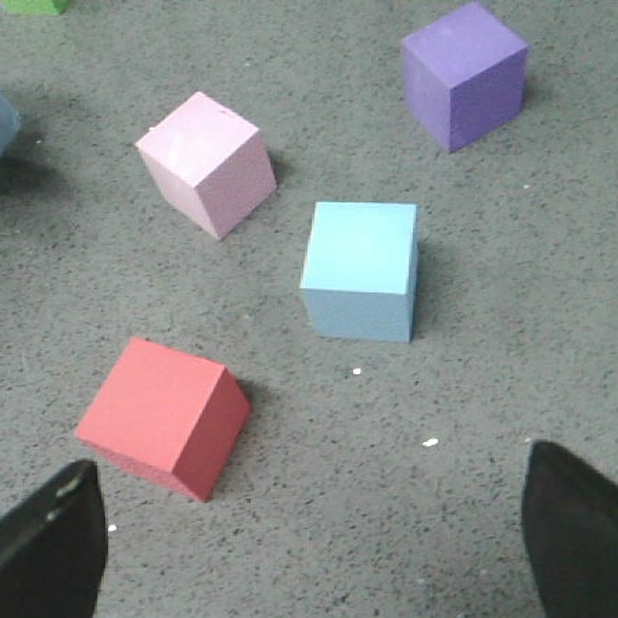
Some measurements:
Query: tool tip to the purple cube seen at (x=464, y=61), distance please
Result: About 0.394 meters straight-line.
